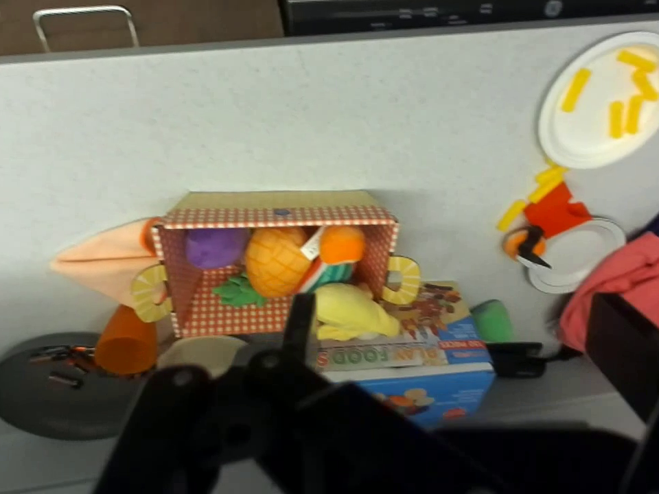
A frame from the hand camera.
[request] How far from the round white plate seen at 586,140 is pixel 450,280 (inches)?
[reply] 11.1 in
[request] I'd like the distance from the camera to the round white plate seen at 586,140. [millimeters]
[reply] 651 mm
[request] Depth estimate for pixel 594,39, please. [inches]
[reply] 22.4 in
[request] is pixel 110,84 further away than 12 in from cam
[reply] yes
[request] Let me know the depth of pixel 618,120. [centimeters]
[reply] 63.7 cm
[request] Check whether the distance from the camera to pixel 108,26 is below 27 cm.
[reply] no
